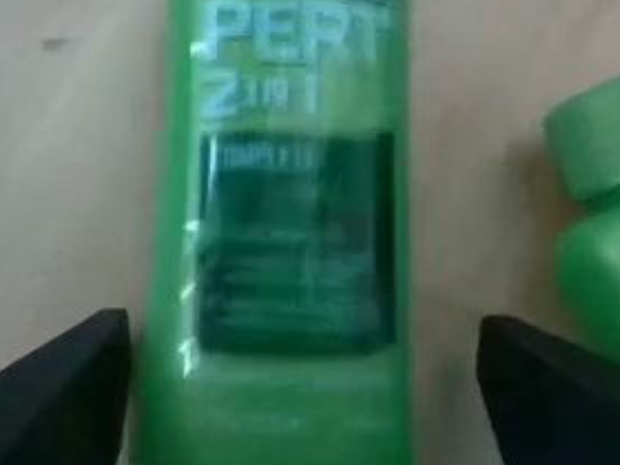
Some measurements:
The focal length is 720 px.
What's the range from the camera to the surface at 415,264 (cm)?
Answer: The surface at 415,264 sits about 13cm away.
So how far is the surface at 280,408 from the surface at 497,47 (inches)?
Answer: Looks like 3in.
